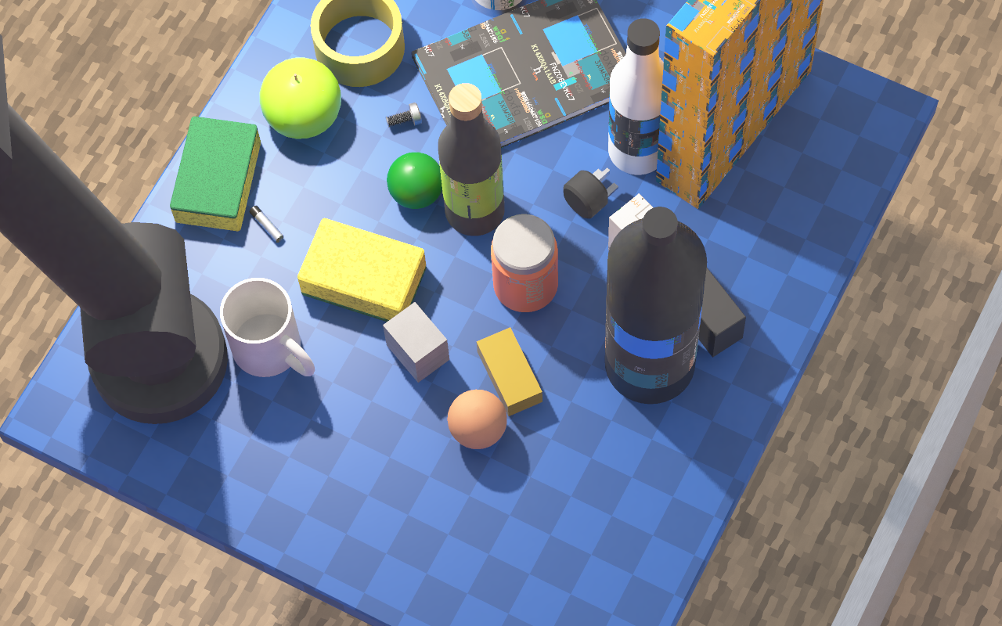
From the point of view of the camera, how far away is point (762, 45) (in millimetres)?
2264

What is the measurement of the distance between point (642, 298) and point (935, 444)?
296 mm

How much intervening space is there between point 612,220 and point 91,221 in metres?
0.54

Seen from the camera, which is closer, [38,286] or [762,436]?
[762,436]

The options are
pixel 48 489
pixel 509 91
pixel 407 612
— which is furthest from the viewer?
pixel 48 489

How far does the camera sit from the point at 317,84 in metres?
2.42

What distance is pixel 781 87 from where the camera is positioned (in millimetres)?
2421

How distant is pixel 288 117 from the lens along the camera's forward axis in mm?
2416

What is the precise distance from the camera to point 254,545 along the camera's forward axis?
90.51 inches

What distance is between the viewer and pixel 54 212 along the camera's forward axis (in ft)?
6.56

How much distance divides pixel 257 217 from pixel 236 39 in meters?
1.12

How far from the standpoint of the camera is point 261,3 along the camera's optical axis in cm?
351.8

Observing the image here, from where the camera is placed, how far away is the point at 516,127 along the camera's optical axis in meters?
2.46

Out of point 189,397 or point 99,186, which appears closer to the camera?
point 189,397

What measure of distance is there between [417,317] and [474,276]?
9.8 cm

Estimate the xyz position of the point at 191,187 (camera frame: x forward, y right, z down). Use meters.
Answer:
(2.414, -0.308, -0.125)

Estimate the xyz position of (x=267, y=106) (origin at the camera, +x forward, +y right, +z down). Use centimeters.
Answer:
(242.5, -23.3, -20.6)
